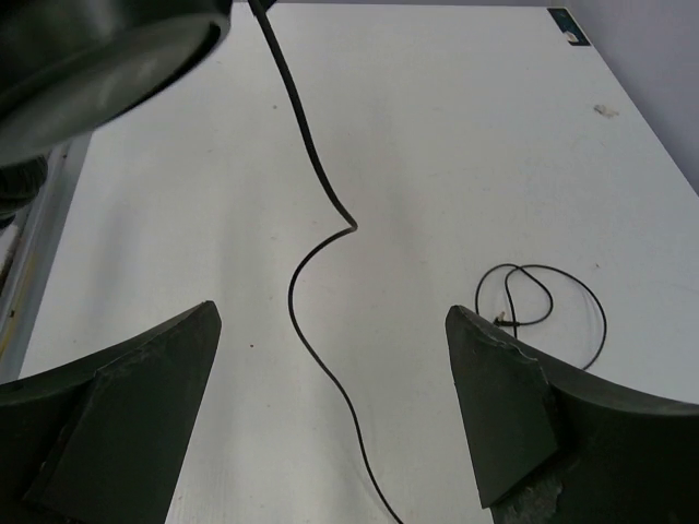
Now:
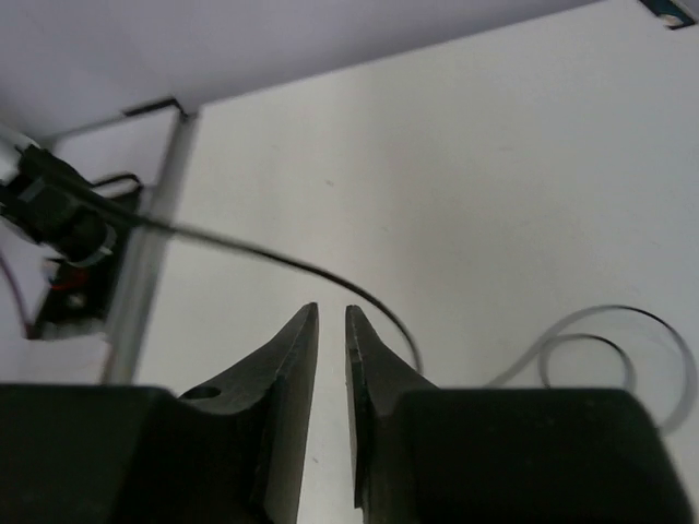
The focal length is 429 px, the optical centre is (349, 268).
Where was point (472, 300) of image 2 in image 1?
[400, 228]
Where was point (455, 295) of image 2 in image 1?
[387, 222]
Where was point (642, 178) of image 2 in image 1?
[540, 154]
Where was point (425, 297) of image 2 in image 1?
[360, 221]
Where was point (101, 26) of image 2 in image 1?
out of view
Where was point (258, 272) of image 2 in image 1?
[197, 177]
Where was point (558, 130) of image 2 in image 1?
[482, 103]
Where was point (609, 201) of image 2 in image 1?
[515, 167]
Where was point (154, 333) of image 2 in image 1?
[75, 221]
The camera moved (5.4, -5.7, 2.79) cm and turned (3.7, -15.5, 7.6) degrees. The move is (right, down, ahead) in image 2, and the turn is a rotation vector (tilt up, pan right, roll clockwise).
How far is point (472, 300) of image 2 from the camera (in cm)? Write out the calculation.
Same point in image 1: (400, 228)
Lens distortion: small
With the camera's turn undone = (400, 228) rotated by (-3.7, 15.5, -7.6) degrees = (519, 239)
Parallax in y = 239 - 300 = -61 px
Pixels from centre = 239 - 268 = -29 px
Depth = (focal length × move down - pixels from centre × move ahead) / parallax = (429 × (-5.7) - (-29) × 2.79) / (-61) = (-2445.3 - (-80.91)) / (-61) = -2364.39 / (-61) = 38.8 cm
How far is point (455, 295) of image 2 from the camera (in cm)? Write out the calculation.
Same point in image 1: (387, 222)
Lens distortion: small
With the camera's turn undone = (387, 222) rotated by (-3.7, 15.5, -7.6) degrees = (504, 235)
Parallax in y = 235 - 295 = -60 px
Pixels from centre = 235 - 268 = -33 px
Depth = (focal length × move down - pixels from centre × move ahead) / parallax = (429 × (-5.7) - (-33) × 2.79) / (-60) = (-2445.3 - (-92.07)) / (-60) = -2353.23 / (-60) = 39.2 cm
